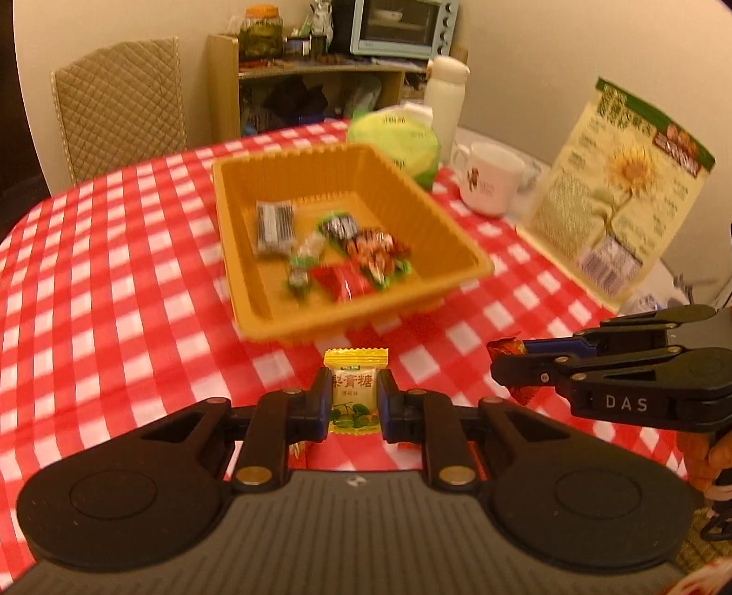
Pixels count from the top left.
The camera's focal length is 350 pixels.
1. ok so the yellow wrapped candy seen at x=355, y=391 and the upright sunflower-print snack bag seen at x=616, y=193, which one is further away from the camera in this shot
The upright sunflower-print snack bag, I'd say.
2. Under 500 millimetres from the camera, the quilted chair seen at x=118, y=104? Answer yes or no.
No.
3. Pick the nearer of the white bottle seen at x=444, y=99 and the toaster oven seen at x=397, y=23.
The white bottle sits closer.
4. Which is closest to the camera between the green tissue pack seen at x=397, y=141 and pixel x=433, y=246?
Pixel x=433, y=246, by the look of it.
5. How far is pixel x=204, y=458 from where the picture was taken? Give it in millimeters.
Maybe 66 millimetres.
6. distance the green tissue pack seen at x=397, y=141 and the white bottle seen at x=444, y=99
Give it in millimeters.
Around 148 millimetres, point to point.
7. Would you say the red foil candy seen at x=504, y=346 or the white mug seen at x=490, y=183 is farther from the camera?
The white mug is the more distant one.
